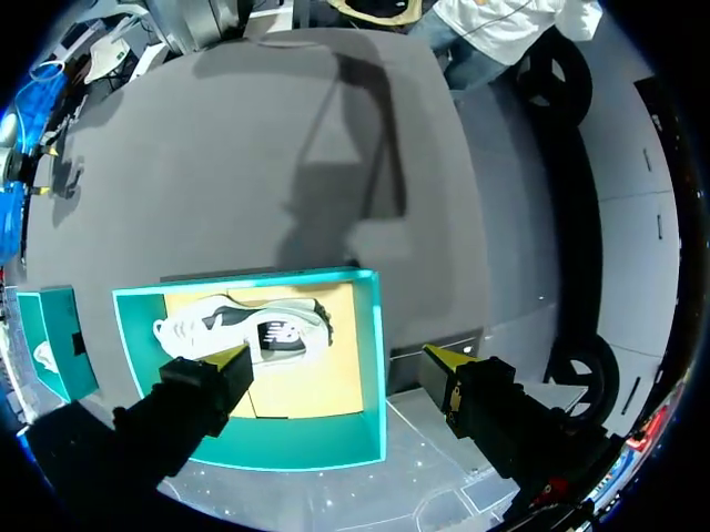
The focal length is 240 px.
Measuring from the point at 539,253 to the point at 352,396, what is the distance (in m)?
1.771

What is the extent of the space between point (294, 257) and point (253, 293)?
91 mm

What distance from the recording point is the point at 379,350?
26.1 centimetres

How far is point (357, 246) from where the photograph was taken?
39.3cm

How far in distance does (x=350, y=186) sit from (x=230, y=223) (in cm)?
21.6

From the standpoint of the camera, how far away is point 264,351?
1.044ft

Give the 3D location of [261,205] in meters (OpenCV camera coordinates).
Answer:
(-0.145, -0.101, 0.369)

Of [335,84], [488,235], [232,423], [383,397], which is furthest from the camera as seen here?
[488,235]

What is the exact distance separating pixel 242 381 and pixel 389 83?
56.0cm

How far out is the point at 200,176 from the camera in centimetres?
35.1

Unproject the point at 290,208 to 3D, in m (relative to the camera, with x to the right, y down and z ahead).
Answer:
(-0.095, -0.094, 0.376)

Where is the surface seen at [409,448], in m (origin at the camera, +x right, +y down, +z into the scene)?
(0.149, 0.434, 0.417)

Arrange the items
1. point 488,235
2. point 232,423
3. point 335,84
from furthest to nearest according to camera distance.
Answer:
point 488,235
point 335,84
point 232,423

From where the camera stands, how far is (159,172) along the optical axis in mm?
335

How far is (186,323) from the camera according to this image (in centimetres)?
29.0

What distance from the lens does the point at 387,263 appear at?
1.312 feet

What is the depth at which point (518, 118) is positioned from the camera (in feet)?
4.312

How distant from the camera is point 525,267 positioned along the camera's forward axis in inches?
52.01

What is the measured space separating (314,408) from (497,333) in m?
1.423

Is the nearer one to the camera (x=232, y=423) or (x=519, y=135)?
(x=232, y=423)

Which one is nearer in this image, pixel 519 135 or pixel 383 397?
pixel 383 397

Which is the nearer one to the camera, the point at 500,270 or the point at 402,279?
the point at 402,279

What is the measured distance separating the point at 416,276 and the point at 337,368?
21.6 centimetres
